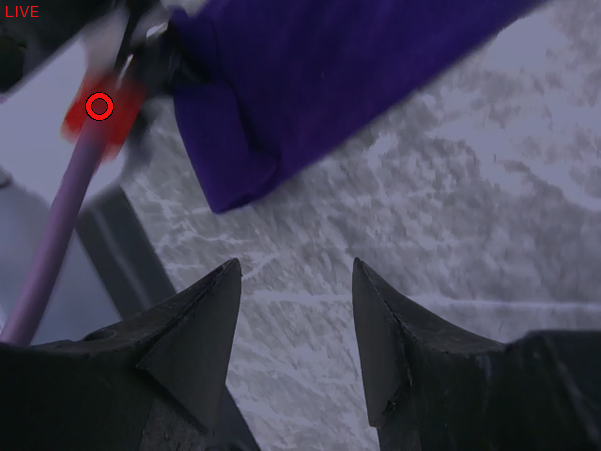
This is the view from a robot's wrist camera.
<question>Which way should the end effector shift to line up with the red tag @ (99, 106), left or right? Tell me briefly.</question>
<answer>Left!</answer>
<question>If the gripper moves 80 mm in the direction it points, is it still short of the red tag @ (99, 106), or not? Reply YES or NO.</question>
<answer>NO</answer>
